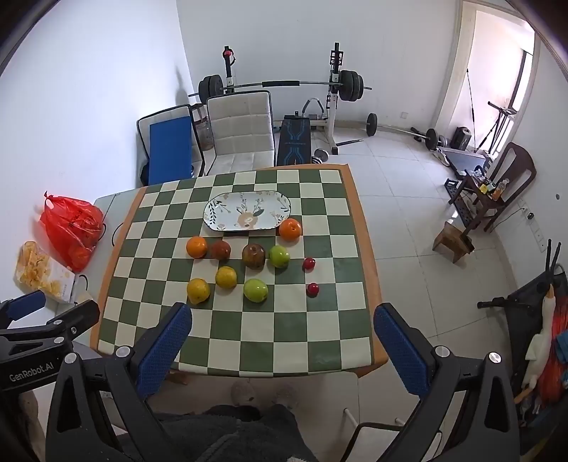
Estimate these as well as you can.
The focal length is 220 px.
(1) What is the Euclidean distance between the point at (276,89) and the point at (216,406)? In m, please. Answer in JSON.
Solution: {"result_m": 2.6}
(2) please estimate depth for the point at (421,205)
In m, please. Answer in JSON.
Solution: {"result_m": 1.6}
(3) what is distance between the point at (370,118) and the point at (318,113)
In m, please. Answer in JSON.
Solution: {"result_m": 0.6}
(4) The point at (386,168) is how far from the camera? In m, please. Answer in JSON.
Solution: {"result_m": 1.9}
